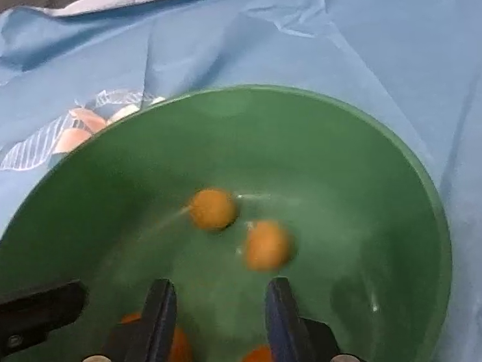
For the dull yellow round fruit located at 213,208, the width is 0.029 m.
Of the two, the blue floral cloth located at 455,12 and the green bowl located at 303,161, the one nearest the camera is the green bowl.
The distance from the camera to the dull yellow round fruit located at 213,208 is 0.238 m.
